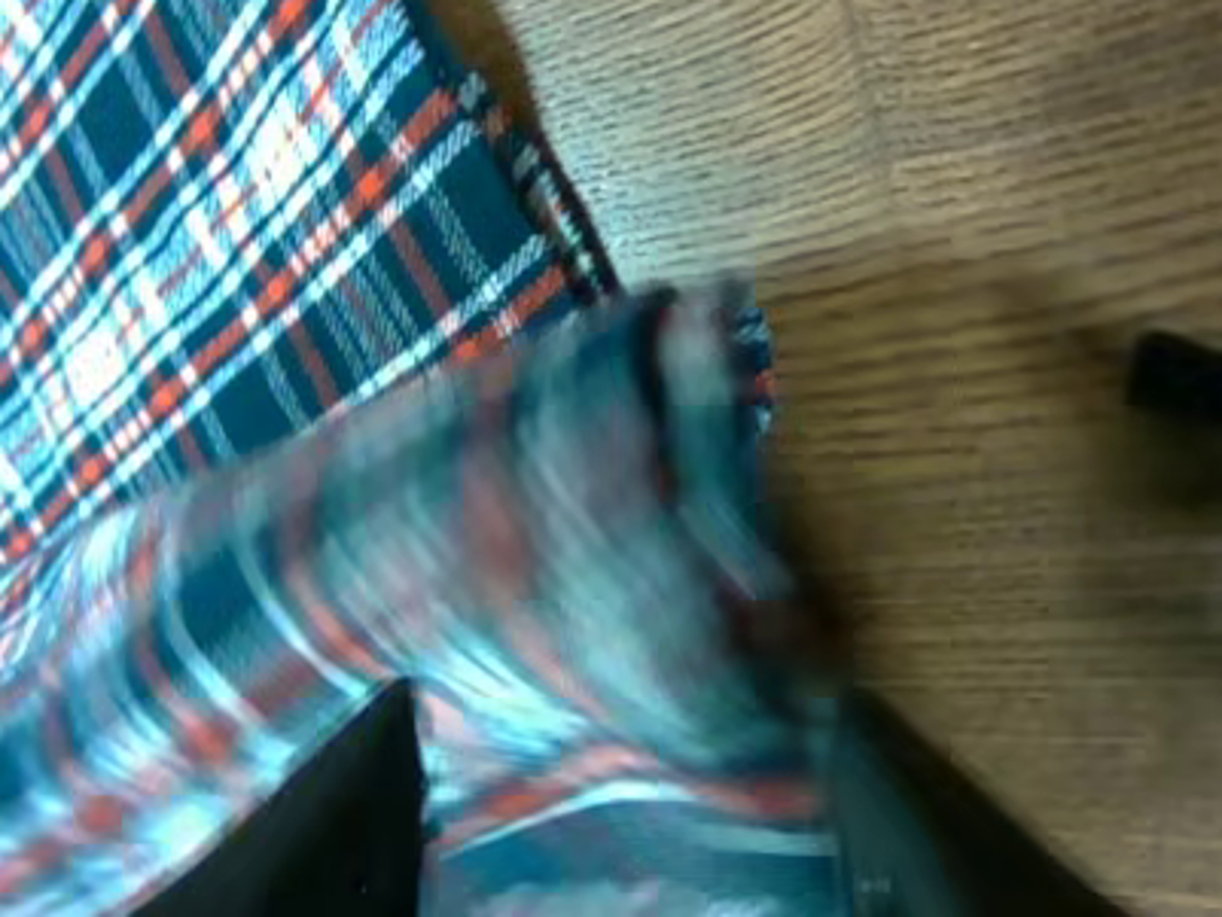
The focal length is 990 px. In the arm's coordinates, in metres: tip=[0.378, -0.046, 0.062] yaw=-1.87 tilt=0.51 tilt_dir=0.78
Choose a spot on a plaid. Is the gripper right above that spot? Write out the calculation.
Plaid: at (513, 516)
Where the gripper would land: (848, 504)
Offset right in the picture ≈ -0.035 m
Offset up in the picture ≈ 0.007 m
Picture right, in the arm's axes = (cos(yaw), sin(yaw)) = (cos(-1.87), sin(-1.87)) = (-0.295, -0.956)
Picture up, in the arm's axes = (-sin(yaw), cos(yaw)) = (0.956, -0.295)
Move = offset right × picture right + offset up × picture up = -0.035 × (-0.295, -0.956) + 0.007 × (0.956, -0.295) = (0.017, 0.031) m
Goal = tip + move = (0.378, -0.046) + (0.017, 0.031) = (0.395, -0.015) m
Length of the move = √(0.017² + 0.031²) = 0.035 m
Lined up (within 0.02 m)? 0.035 ≥ 0.02, so no
